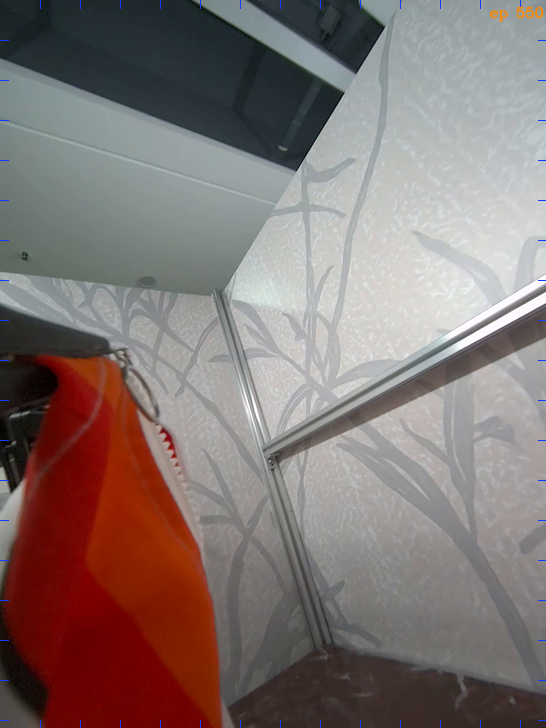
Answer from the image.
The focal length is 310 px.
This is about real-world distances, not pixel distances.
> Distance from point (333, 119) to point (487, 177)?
~14.5 inches
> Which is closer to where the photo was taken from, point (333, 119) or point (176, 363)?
Point (333, 119)
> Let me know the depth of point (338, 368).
~25.2 inches
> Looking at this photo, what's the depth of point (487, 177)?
~16.6 inches
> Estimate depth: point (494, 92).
~16.1 inches
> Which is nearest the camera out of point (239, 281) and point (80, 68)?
Point (239, 281)
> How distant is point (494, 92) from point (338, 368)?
~18.5 inches
